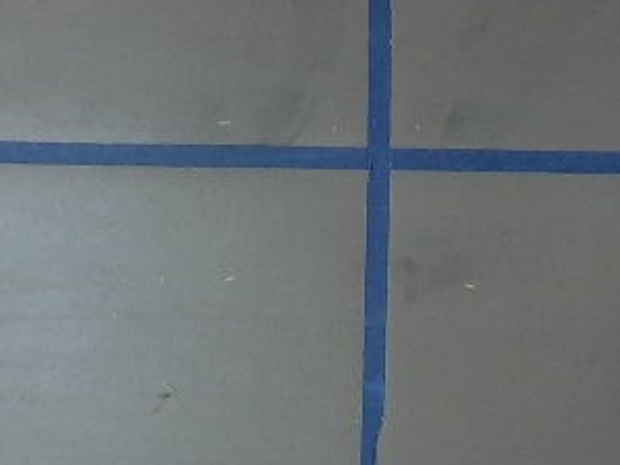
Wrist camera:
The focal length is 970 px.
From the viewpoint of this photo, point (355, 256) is 43.0 centimetres away.
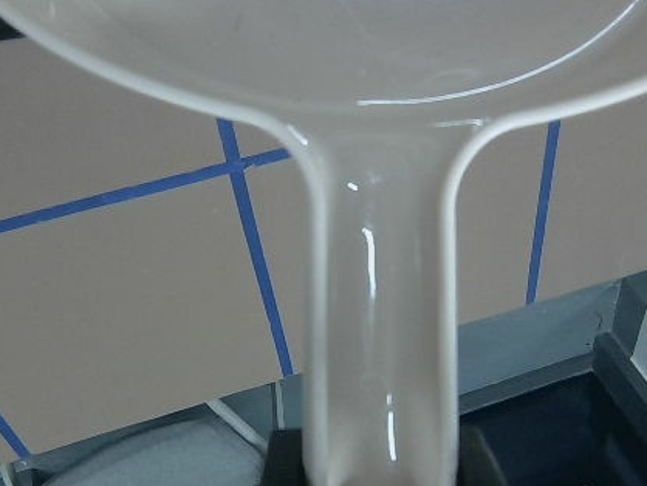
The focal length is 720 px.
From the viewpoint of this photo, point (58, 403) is 56.8 centimetres away.
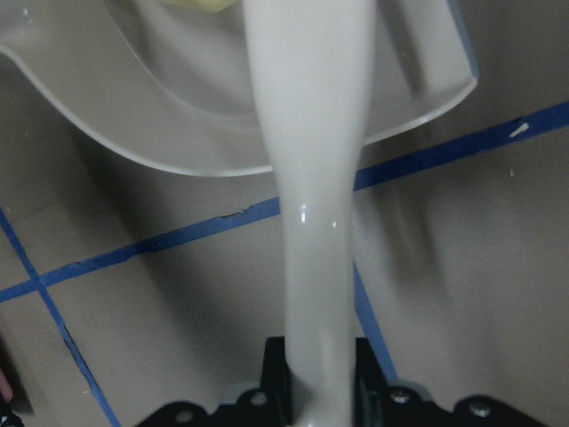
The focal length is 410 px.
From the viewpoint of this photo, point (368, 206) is 21.3 centimetres away.
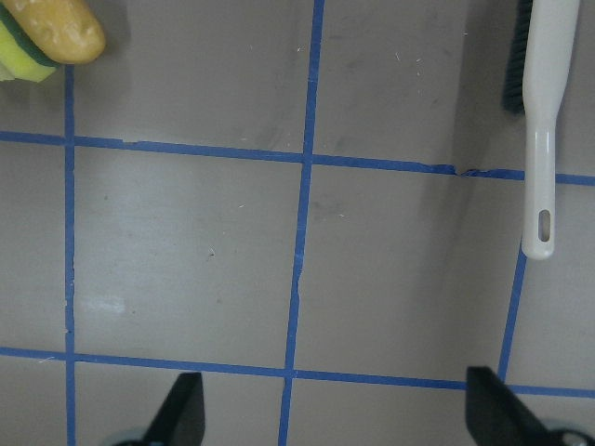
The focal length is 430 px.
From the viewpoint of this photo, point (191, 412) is 13.1 centimetres away.
